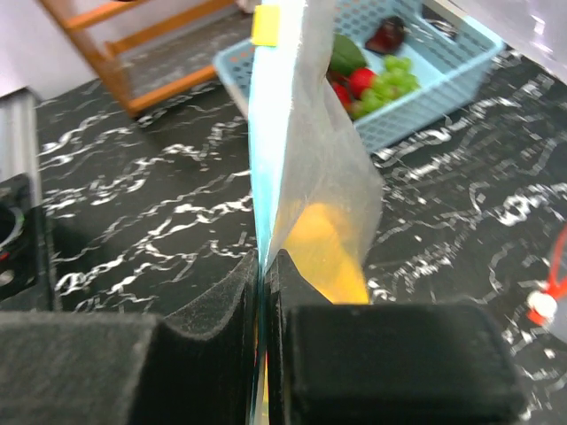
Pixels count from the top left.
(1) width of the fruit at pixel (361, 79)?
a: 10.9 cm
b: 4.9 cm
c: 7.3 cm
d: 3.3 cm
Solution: d: 3.3 cm
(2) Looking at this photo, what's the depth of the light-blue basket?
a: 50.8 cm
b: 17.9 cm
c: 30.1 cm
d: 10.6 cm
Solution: a: 50.8 cm
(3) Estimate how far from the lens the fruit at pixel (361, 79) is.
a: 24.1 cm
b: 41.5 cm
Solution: b: 41.5 cm
